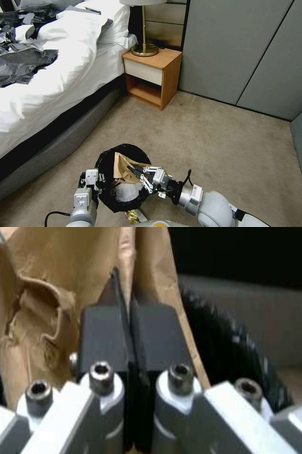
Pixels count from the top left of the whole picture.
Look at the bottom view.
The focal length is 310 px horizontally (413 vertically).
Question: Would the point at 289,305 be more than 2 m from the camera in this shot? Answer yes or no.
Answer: No.

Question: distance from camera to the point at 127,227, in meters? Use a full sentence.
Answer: The camera is separated from the point at 127,227 by 0.137 m.

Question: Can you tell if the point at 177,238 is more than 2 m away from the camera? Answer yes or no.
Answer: No.

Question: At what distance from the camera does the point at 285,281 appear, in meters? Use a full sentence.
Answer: Looking through the camera, the point at 285,281 is about 0.741 m away.

